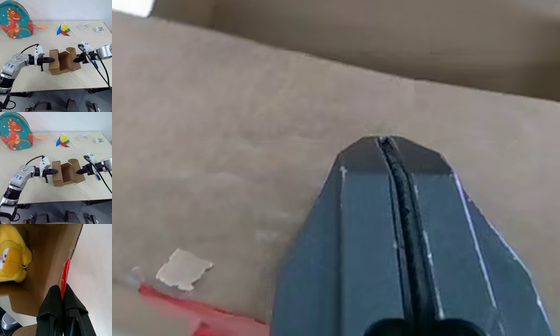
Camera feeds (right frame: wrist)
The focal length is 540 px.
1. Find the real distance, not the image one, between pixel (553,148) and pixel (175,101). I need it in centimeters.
They're about 7.6 cm apart.
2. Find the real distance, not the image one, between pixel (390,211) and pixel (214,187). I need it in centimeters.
They're about 4.4 cm apart.
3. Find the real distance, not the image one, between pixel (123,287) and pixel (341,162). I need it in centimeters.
They're about 4.4 cm apart.
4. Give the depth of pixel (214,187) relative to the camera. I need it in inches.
Close to 4.0 in.
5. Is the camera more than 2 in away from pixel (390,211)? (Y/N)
Y.
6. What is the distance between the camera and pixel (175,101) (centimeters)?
That's 10.9 cm.
